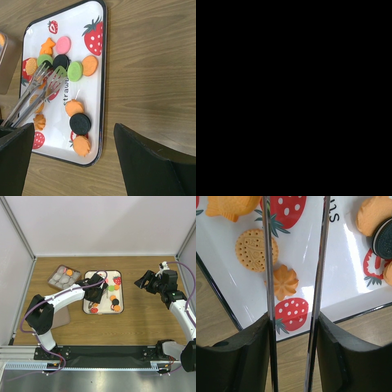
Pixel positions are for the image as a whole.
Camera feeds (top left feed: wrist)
From the viewpoint of this photo, the tray at pixel (97, 93) is 0.360 metres away.
Counting only the direction the gripper points, the cookies at pixel (75, 71) is ahead of the jaw tips by 0.212 metres.
With the gripper as reference, the tray at pixel (97, 93) sits to the right.
